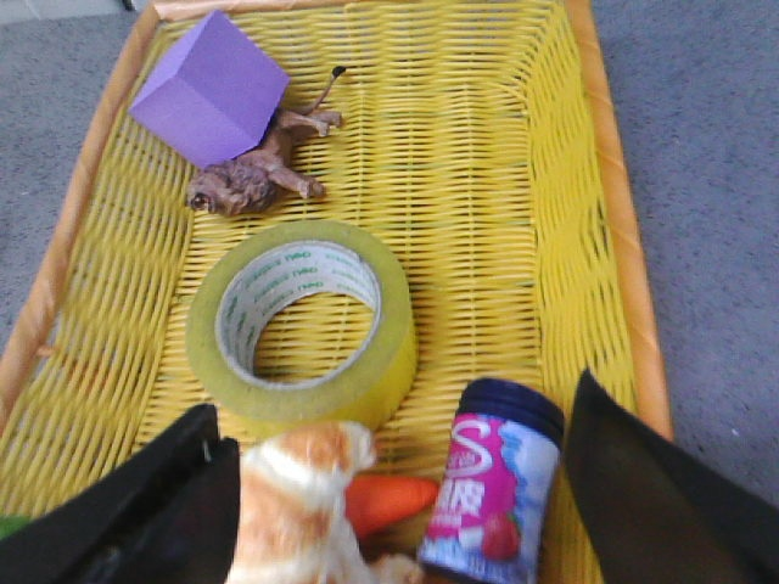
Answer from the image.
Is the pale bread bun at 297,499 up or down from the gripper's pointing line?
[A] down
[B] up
[A] down
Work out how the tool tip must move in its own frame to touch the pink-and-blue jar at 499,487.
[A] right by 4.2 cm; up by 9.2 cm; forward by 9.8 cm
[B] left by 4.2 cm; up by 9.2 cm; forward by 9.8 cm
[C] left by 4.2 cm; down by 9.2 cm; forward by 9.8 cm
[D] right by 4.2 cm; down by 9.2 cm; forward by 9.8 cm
[D] right by 4.2 cm; down by 9.2 cm; forward by 9.8 cm
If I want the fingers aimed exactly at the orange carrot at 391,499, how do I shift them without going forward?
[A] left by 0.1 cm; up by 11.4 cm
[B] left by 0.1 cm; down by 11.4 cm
[B] left by 0.1 cm; down by 11.4 cm
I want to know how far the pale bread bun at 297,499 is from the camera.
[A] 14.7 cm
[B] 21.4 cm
[B] 21.4 cm
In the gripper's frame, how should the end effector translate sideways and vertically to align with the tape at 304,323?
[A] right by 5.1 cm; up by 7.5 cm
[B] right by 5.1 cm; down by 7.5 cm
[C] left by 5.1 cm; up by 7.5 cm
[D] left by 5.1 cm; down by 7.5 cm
[D] left by 5.1 cm; down by 7.5 cm
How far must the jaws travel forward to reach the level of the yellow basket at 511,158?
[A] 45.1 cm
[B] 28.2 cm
[B] 28.2 cm
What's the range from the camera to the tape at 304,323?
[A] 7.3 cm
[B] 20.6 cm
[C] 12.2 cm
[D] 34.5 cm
[D] 34.5 cm
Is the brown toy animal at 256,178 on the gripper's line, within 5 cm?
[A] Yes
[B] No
[B] No
